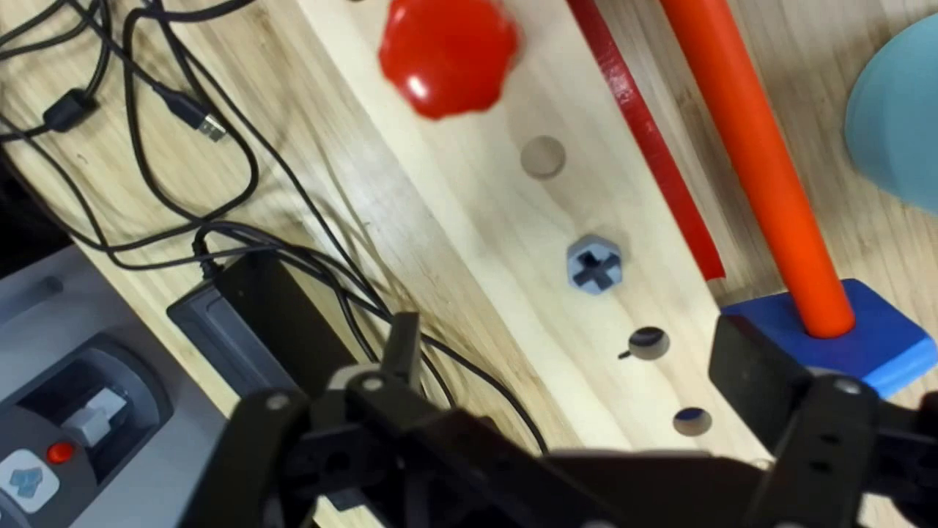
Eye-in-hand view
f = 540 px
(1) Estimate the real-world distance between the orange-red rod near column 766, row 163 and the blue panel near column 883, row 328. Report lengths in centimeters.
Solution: ~9.2 cm
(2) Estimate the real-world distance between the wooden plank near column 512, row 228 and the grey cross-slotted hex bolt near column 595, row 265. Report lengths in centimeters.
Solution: ~3.0 cm
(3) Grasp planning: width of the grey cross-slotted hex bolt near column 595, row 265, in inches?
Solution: ~0.7 in
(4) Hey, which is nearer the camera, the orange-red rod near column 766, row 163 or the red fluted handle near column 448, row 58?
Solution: the red fluted handle
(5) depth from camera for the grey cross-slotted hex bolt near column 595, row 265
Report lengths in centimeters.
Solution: ~17.7 cm
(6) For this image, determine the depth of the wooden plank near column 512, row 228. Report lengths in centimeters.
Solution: ~18.2 cm
